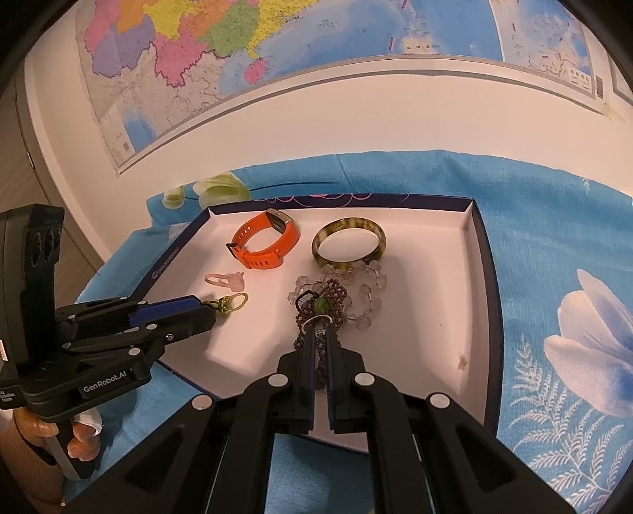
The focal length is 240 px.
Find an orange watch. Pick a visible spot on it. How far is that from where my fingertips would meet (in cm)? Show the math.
Where the fingertips would meet: pixel (320, 340), depth ≈ 12.9 cm
Orange watch: pixel (269, 257), depth ≈ 19.8 cm
Ahead = object depth - fingertip depth = 19.8 - 12.9 = 6.9 cm
Right of the fingertips ≈ -4.2 cm
Down from the fingertips ≈ -4.9 cm
Distance = √(ahead² + right² + down²) = √(6.9² + (-4.2)² + (-4.9)²) = 9.4 cm
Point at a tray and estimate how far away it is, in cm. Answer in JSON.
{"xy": [438, 320], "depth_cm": 13.7}
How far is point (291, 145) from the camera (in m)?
0.28
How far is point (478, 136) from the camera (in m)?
0.18
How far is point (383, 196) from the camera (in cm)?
19.5
